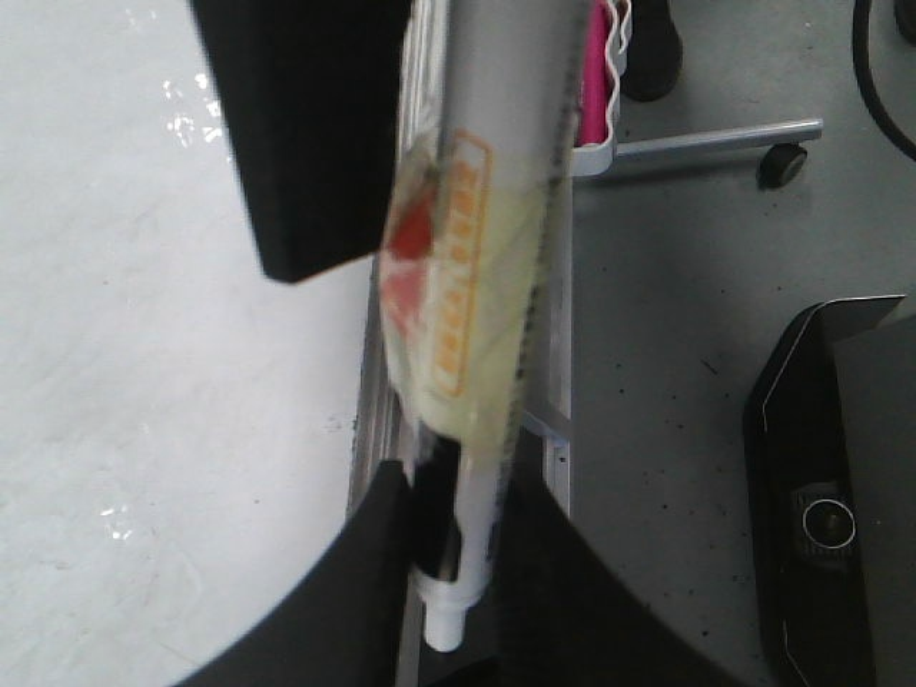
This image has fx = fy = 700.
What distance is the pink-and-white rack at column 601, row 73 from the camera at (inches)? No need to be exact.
15 in
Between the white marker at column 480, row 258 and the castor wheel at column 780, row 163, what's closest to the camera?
the white marker
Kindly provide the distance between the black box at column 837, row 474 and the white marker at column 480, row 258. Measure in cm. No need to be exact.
79 cm
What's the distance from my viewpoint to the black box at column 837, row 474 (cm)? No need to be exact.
75 cm
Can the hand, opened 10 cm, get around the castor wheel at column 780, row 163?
yep
